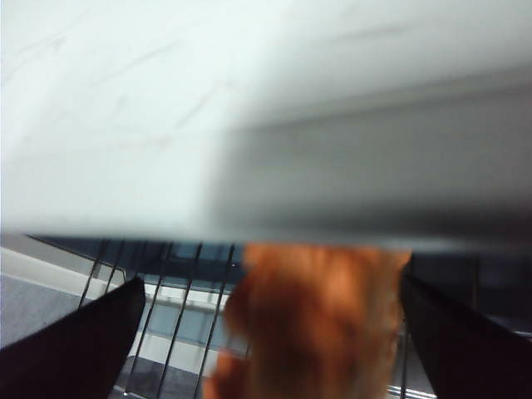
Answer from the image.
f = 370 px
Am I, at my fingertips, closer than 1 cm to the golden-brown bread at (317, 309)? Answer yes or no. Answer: No
